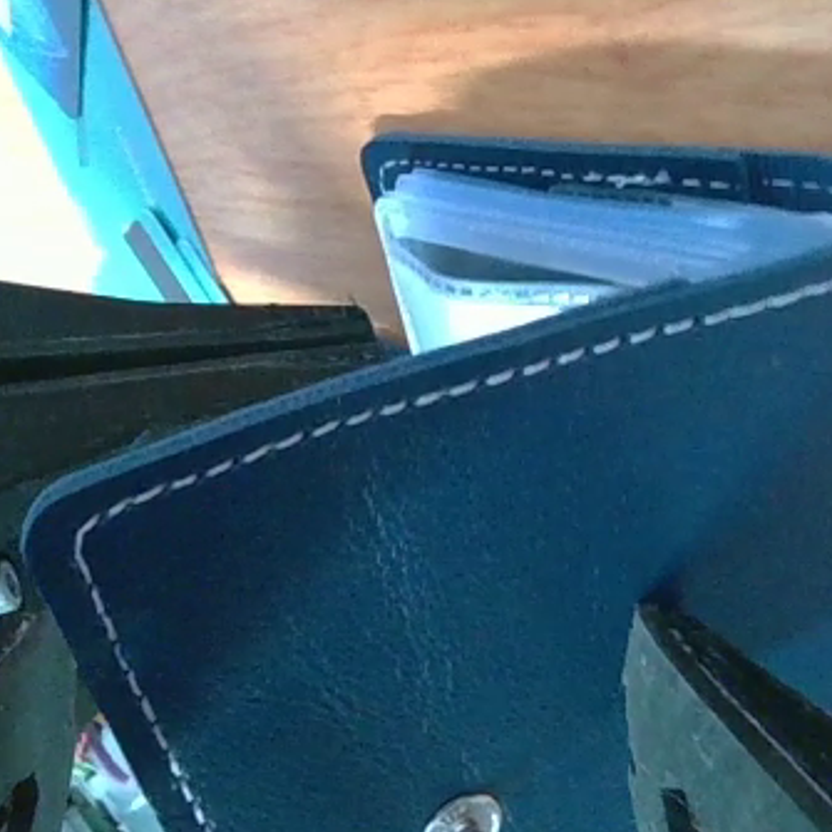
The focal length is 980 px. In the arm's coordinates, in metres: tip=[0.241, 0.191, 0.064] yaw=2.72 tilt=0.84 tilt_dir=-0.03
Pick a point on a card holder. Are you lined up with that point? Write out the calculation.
Card holder: pixel (346, 599)
Going straight down, the gripper lands at: (349, 664)
Error right in the image ≈ 0.002 m
Error up in the image ≈ 0.016 m
Image right, in the arm's axes = (cos(yaw), sin(yaw)) = (cos(2.72), sin(2.72)) = (-0.912, 0.409)
Image up, in the arm's axes = (-sin(yaw), cos(yaw)) = (-0.409, -0.912)
Move = error right × image right + error up × image up = 0.002 × (-0.912, 0.409) + 0.016 × (-0.409, -0.912) = (-0.008, -0.014) m
Target = tip + move = (0.241, 0.191) + (-0.008, -0.014) = (0.233, 0.177) m
Length of the move = √((-0.008)² + (-0.014)²) = 0.016 m
Lined up (within 0.02 m)? 0.016 < 0.02, so yes
